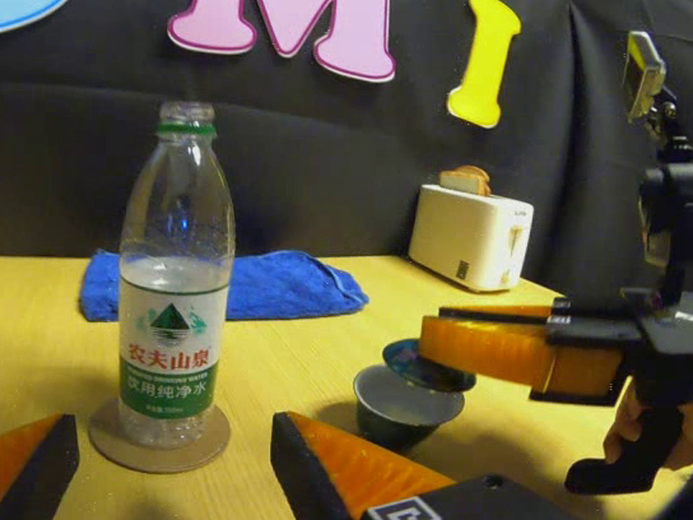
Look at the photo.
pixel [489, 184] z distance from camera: 78.6 centimetres.
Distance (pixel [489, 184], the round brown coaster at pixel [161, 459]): 76.7 centimetres.
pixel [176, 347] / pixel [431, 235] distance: 57.5 centimetres.
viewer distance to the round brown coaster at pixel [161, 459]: 19.9 centimetres.
